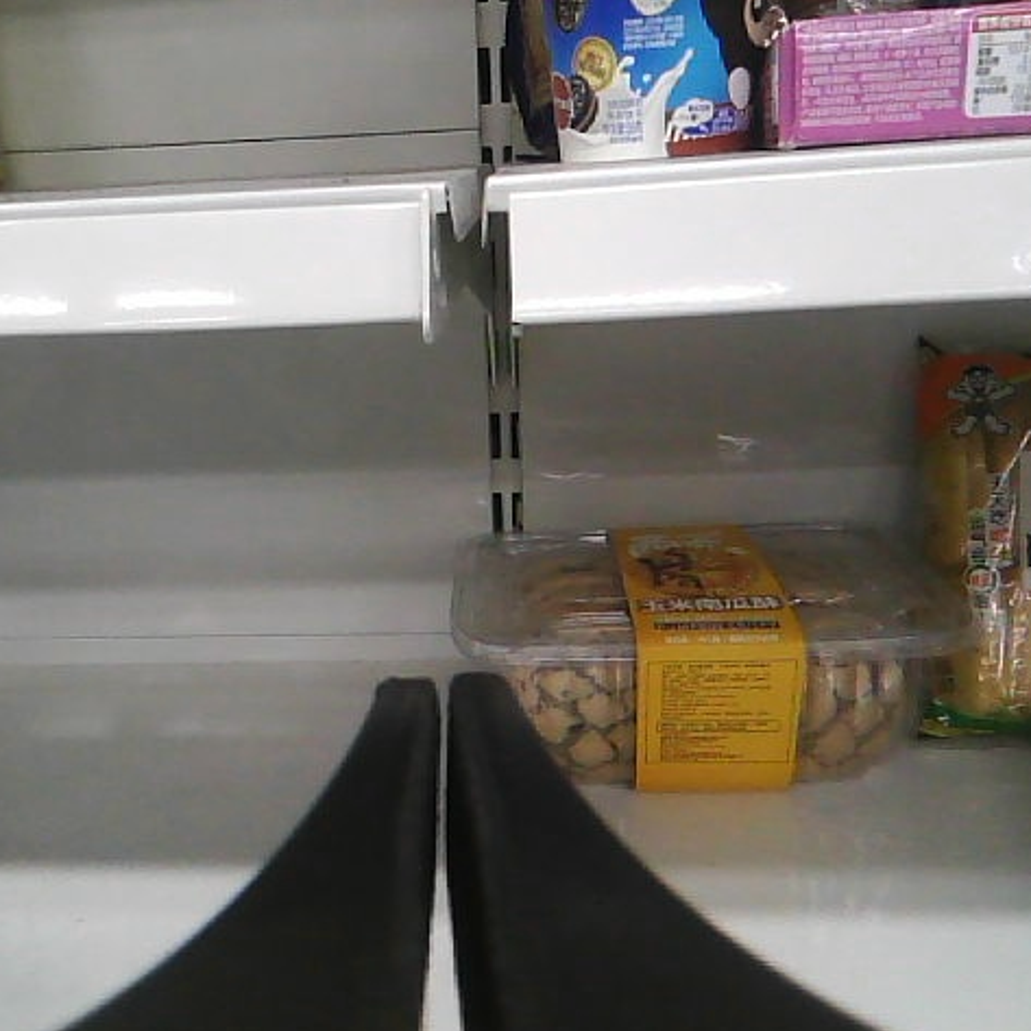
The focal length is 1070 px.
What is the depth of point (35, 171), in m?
0.601
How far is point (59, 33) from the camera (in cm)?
58.3
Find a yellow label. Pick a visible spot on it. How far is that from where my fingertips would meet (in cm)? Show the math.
Where the fingertips would meet: pixel (438, 752), depth ≈ 12.0 cm
Yellow label: pixel (698, 655), depth ≈ 48.0 cm
Ahead = object depth - fingertip depth = 48.0 - 12.0 = 36.0 cm
Right of the fingertips ≈ 11.6 cm
Down from the fingertips ≈ 4.6 cm
Total distance = sqrt(ahead^2 + right^2 + down^2) = sqrt(36.0^2 + 11.6^2 + 4.6^2) = 38.1 cm
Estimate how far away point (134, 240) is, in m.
0.259
